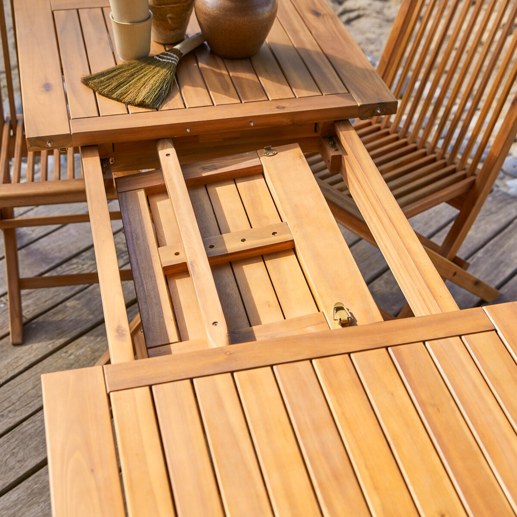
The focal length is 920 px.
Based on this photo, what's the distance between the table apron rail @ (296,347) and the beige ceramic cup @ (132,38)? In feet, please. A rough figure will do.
3 feet
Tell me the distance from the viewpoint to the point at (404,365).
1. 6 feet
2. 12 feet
1
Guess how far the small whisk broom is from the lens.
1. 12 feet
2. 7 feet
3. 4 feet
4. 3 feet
2
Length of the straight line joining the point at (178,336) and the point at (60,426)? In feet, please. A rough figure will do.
1 foot
